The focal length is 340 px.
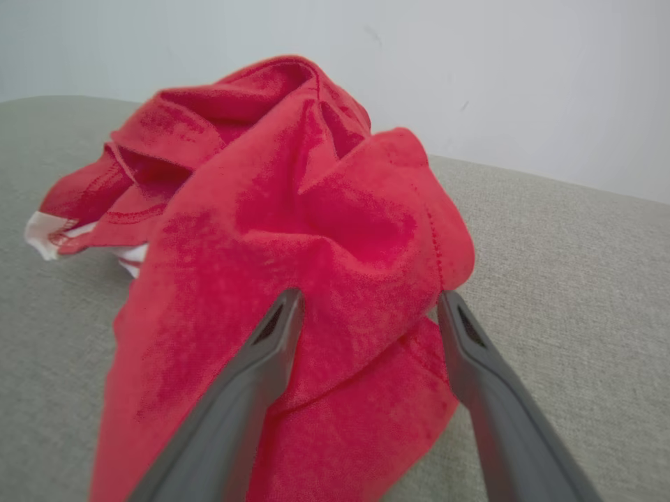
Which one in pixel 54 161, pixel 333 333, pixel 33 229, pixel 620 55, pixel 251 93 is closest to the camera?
pixel 333 333

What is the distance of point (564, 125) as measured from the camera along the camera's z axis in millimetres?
471

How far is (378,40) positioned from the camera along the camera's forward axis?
1.676 ft

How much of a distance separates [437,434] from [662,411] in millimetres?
98

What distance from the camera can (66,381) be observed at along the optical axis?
13.3 cm

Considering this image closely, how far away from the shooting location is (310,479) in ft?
0.311

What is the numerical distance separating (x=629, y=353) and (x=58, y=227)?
25.9cm

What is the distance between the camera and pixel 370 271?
0.100 meters

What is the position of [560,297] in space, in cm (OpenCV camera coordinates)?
(11.3, 2.4, 16.1)

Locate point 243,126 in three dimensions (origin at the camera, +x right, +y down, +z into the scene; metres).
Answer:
(-0.033, -0.046, 0.130)

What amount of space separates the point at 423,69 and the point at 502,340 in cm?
48.9

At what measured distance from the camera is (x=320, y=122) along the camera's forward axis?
11.9 centimetres

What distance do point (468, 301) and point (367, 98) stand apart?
498 millimetres

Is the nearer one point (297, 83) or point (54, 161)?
point (297, 83)

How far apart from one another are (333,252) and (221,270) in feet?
0.115

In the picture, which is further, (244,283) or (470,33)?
(470,33)

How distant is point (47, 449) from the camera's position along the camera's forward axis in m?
0.116

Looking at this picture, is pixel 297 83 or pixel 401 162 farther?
pixel 297 83

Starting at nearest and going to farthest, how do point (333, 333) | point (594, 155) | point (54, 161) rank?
point (333, 333) → point (54, 161) → point (594, 155)

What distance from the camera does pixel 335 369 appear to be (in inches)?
3.98

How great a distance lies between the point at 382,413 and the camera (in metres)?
0.102

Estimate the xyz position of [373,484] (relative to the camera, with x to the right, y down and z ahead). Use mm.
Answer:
(11, 66, 96)

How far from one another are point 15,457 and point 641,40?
65.3 centimetres
